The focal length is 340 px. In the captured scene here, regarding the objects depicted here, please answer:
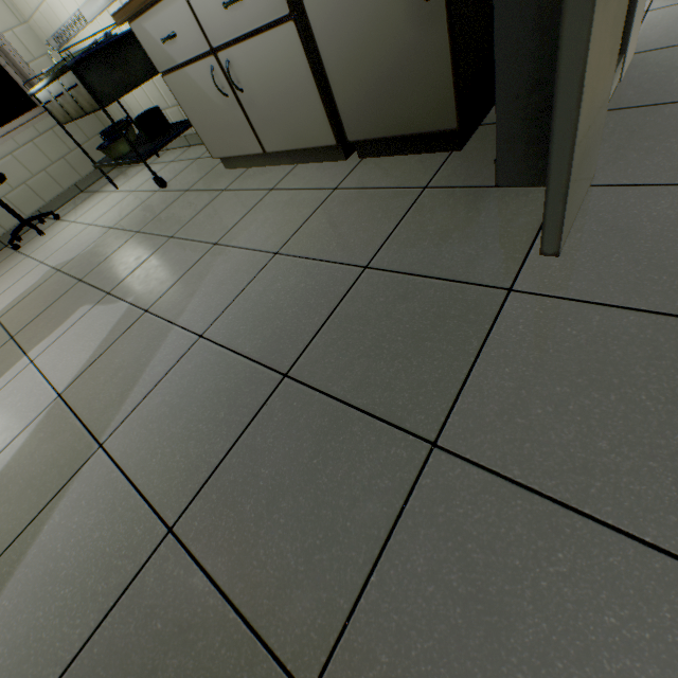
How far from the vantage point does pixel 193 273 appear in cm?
172

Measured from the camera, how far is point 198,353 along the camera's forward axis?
1.29 meters

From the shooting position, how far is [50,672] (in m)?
0.76

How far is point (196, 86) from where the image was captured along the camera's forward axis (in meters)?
2.03

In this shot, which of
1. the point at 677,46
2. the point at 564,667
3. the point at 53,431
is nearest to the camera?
the point at 564,667

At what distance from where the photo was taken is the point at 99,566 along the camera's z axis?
0.89m

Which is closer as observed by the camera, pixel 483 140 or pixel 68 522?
pixel 68 522

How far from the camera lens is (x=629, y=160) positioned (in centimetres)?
111

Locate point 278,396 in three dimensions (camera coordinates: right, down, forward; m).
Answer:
(-0.18, 0.17, 1.02)

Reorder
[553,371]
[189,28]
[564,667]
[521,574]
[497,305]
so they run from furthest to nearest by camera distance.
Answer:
[189,28], [497,305], [553,371], [521,574], [564,667]

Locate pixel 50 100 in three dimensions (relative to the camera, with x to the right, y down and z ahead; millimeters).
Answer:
(-2367, -1959, 2779)

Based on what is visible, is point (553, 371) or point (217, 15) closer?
point (553, 371)

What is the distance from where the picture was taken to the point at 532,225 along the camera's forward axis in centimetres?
108

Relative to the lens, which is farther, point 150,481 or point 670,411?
point 150,481

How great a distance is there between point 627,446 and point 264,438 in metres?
0.82

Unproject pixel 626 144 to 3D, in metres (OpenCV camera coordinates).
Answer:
(0.98, -0.66, 1.16)

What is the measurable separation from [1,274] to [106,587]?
3.51 metres

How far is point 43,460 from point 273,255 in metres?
1.17

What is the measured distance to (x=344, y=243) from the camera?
1401 millimetres

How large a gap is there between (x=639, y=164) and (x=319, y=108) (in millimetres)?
1354

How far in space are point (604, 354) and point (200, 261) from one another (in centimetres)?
173

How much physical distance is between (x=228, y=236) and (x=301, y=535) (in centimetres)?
156

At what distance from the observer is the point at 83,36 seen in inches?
123
